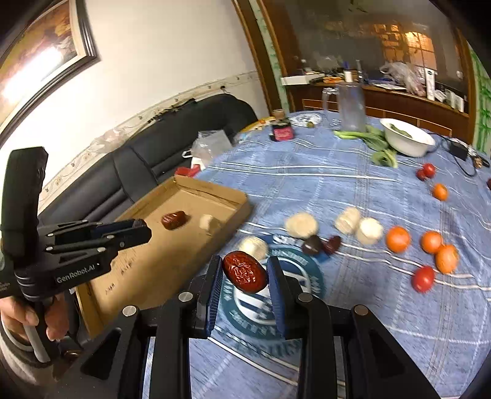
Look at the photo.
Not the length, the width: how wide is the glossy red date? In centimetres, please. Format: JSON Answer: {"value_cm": 2.1}
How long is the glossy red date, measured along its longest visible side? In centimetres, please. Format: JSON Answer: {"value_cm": 3.2}
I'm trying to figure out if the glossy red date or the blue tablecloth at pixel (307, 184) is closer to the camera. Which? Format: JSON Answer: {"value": "glossy red date"}
